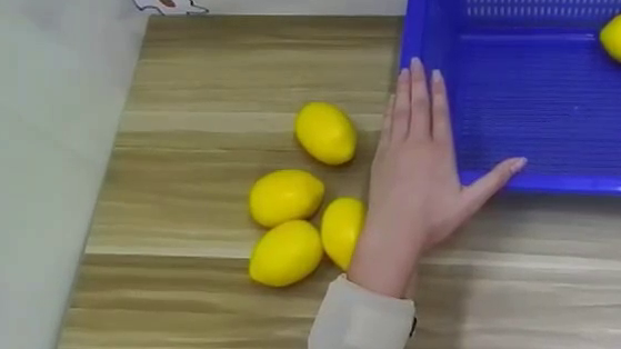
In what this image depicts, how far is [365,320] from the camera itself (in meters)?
0.422

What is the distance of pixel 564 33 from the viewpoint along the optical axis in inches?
24.54

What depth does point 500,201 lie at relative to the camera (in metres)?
0.567

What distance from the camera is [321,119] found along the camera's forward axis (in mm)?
627

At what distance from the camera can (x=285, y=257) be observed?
0.576 meters

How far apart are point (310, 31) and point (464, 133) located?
0.243m

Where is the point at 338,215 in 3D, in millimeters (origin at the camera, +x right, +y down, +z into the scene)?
(27, 40, 581)

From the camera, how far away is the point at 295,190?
0.604 metres

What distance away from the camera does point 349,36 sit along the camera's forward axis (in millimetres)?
733

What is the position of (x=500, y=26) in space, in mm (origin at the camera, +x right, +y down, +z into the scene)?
(214, -170, 646)

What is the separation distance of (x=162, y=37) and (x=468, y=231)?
0.451 metres

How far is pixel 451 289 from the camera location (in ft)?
1.816

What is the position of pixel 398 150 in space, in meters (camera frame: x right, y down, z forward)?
(0.073, -0.021, 0.492)

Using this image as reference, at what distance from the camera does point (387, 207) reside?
458 millimetres
